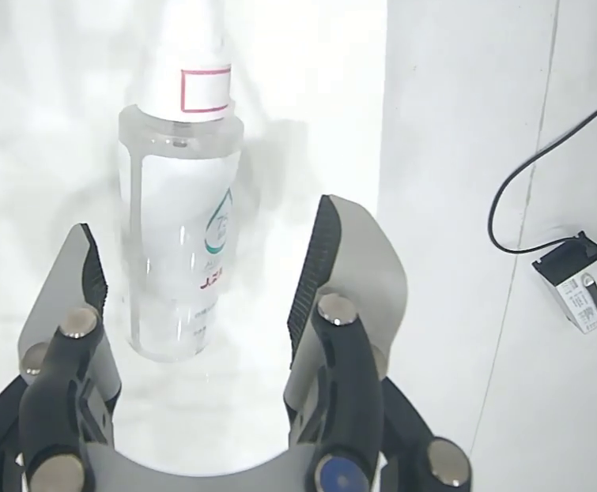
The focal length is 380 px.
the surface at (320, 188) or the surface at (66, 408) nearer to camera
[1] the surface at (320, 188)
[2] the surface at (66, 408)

2

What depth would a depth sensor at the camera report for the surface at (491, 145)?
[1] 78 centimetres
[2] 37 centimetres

1

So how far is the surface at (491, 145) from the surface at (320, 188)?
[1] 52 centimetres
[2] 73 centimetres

2

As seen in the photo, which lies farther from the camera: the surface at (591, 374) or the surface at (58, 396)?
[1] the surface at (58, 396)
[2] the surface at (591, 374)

2

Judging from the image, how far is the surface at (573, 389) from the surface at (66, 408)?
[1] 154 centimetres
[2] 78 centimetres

1

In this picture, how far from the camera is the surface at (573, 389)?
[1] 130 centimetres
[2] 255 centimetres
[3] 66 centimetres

1

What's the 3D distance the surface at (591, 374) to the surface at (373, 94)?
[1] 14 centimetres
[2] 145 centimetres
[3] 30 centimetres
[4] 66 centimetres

2

